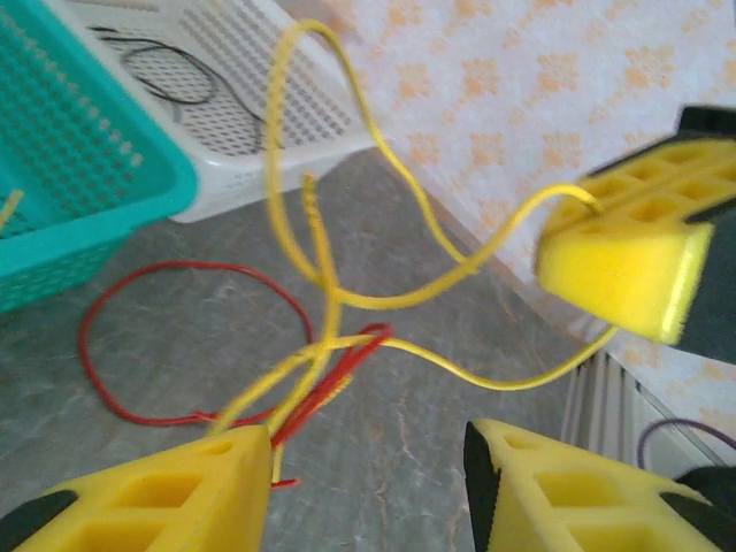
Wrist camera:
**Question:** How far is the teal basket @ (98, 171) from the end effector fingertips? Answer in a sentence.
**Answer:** Right now, the teal basket @ (98, 171) is 27.8 cm from the gripper tips.

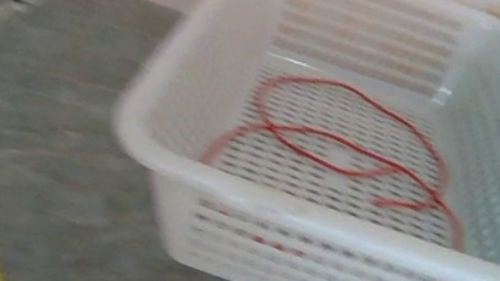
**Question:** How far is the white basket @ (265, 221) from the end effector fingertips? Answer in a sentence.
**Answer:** Right now, the white basket @ (265, 221) is 17.1 cm from the gripper tips.

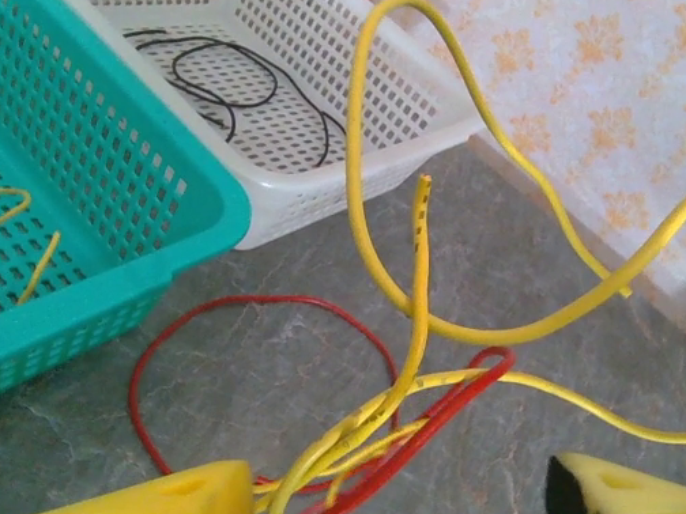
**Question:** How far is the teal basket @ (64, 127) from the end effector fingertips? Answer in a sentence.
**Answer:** Right now, the teal basket @ (64, 127) is 32.1 cm from the gripper tips.

